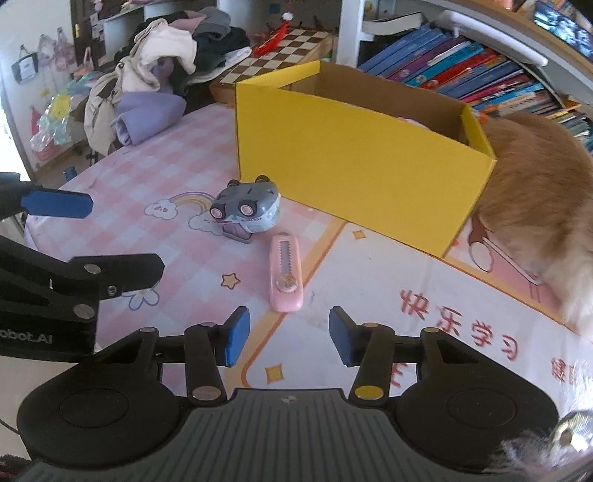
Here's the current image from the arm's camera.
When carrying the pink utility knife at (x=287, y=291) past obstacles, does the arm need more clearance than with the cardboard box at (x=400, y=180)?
no

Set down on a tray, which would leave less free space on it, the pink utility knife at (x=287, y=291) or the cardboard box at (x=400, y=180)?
the cardboard box

